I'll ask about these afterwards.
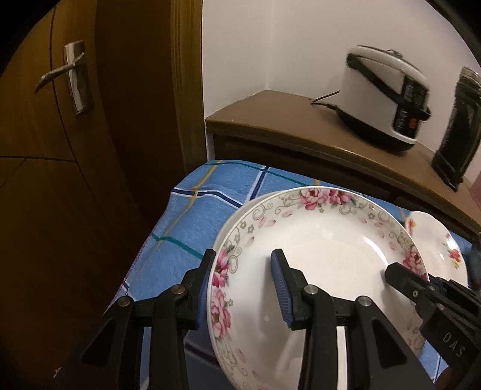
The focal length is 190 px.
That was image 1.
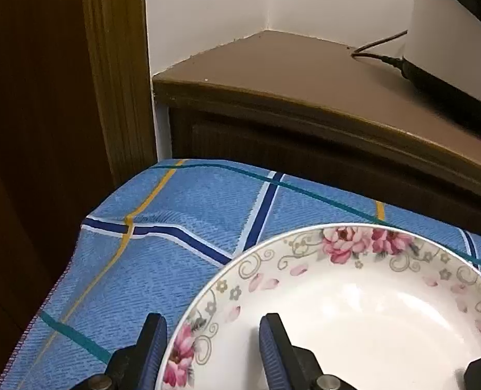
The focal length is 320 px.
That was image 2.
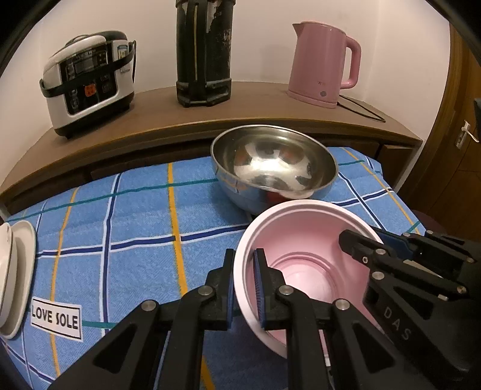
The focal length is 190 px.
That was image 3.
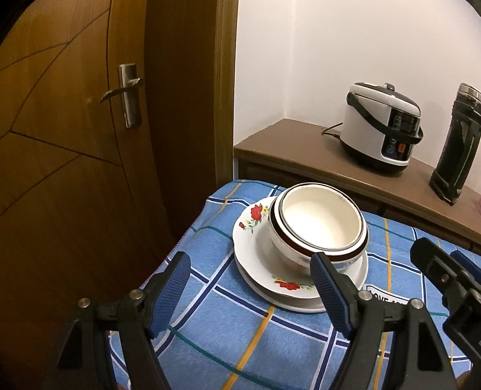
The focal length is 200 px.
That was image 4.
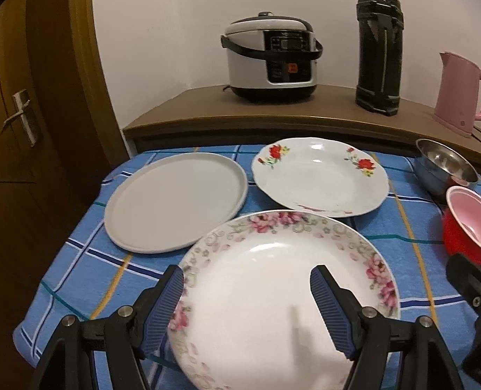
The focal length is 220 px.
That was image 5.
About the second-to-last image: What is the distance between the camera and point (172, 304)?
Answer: I'd say 83 mm.
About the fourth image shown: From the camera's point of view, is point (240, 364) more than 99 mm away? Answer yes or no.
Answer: yes
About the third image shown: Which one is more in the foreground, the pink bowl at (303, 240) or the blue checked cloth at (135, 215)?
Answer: The pink bowl.
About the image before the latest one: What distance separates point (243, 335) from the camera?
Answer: Around 173 mm.
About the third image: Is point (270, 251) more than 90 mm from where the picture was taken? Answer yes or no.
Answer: yes
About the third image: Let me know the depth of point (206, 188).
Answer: That's 213 mm.
